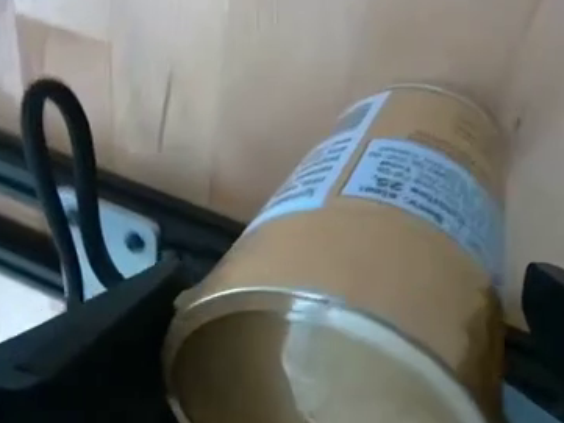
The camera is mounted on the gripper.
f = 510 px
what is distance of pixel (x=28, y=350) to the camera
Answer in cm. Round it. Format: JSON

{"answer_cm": 7}

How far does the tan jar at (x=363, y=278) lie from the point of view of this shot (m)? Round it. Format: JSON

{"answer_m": 0.07}

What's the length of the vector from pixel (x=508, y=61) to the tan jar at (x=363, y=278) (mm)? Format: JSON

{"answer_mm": 110}

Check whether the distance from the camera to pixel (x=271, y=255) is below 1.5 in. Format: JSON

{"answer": false}

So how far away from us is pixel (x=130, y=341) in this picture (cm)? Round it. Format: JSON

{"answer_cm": 8}

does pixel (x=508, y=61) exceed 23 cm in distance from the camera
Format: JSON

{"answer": false}

